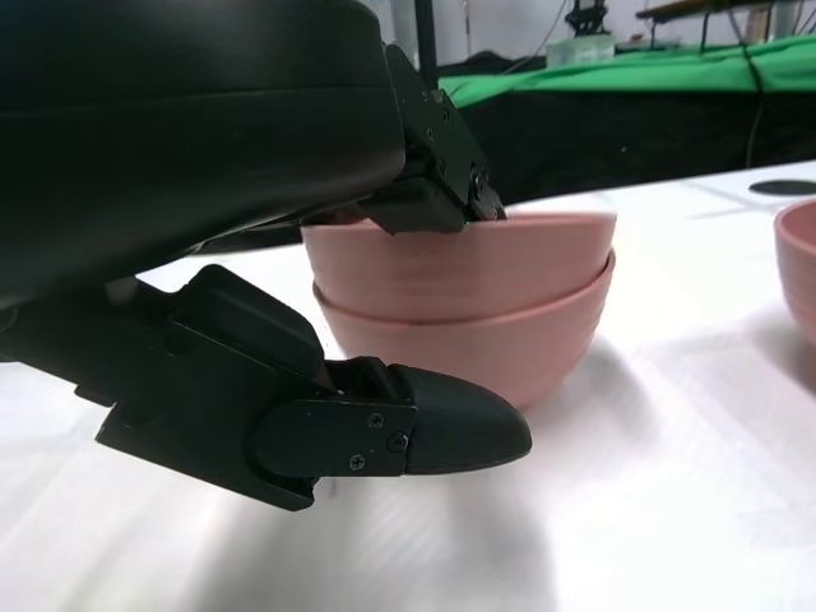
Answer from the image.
Query: From where this photo was taken, how far away is the green cloth (inches)?
Result: roughly 28.8 inches
Query: Length of the pink bowl near (494, 268) (longest side) (inches)?
Result: roughly 3.8 inches
Query: Straight-line distance, the pink bowl near (494, 268) to the green cloth near (786, 63) (inches)?
Result: roughly 33.8 inches
